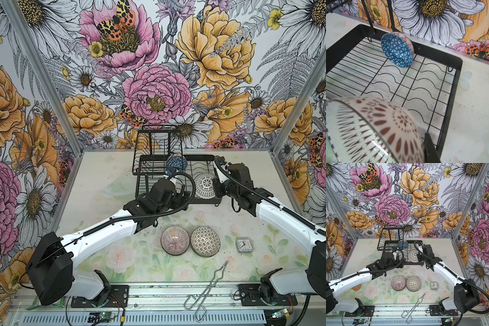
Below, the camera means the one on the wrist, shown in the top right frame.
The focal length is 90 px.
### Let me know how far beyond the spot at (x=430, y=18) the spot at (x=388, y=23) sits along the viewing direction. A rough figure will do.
133 millimeters

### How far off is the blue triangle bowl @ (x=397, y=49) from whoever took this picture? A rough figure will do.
356 millimeters

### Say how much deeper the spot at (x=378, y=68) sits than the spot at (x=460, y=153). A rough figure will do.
141 millimeters

